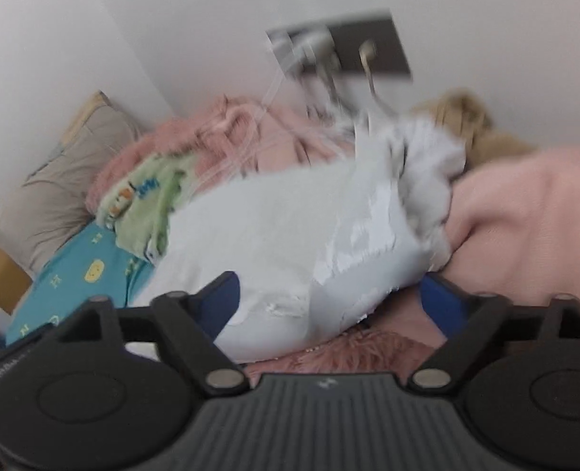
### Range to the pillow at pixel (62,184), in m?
~1.024 metres

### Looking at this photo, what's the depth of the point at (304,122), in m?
~0.464 metres

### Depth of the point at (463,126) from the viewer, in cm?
~28.2 centimetres

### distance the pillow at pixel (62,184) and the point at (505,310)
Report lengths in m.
~1.275 metres

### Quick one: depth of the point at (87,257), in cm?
~89.7 centimetres

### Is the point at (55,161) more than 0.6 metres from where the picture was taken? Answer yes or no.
yes

